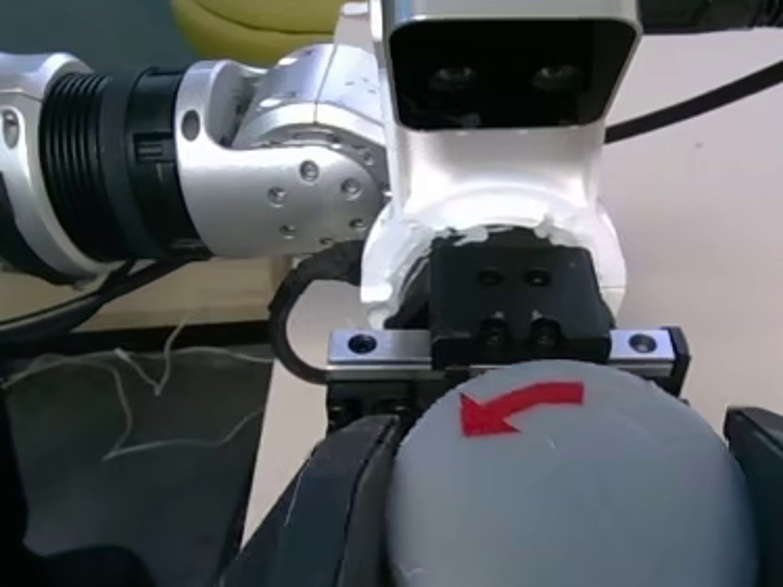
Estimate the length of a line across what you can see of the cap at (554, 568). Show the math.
Real size ~ 4.6 cm
Endpoints: (389, 557), (751, 583)
Size in the image = sqrt((751 - 389)**2 + (583 - 557)**2) = 363 px
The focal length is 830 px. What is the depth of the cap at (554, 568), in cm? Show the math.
Distance from the camera = focal length * real size / size in the image = 830 * 4.6 / 363 = 10.5 cm
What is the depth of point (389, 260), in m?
0.187
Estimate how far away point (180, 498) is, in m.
1.005
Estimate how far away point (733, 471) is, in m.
0.113
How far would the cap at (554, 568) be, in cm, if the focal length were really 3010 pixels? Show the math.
Distance from the camera = focal length * real size / size in the image = 3010 * 4.6 / 363 = 38.1 cm
